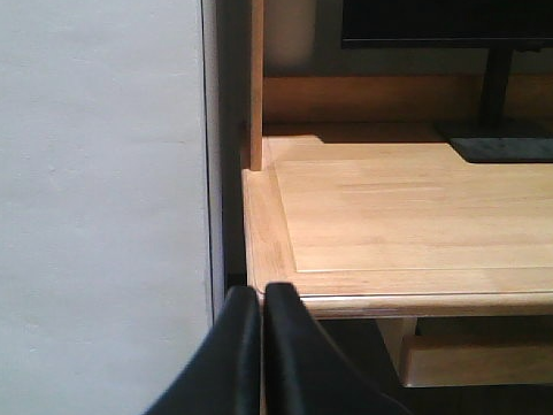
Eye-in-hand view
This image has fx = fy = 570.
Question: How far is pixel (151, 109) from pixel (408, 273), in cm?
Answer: about 38.3cm

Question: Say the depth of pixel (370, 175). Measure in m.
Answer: about 0.770m

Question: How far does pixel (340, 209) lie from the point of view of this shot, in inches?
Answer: about 26.5in

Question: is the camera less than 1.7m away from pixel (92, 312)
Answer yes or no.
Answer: yes

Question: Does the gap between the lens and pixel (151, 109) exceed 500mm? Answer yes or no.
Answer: yes

